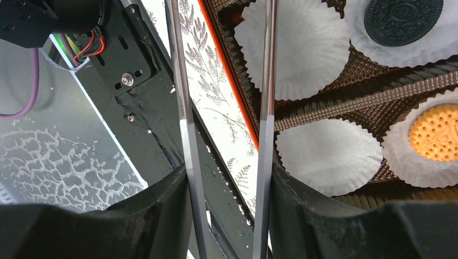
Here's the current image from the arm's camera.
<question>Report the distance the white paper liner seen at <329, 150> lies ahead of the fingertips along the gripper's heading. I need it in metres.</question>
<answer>0.052 m</answer>
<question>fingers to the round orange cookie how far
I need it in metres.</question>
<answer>0.174 m</answer>
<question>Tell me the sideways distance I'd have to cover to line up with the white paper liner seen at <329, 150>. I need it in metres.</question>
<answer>right: 0.098 m</answer>
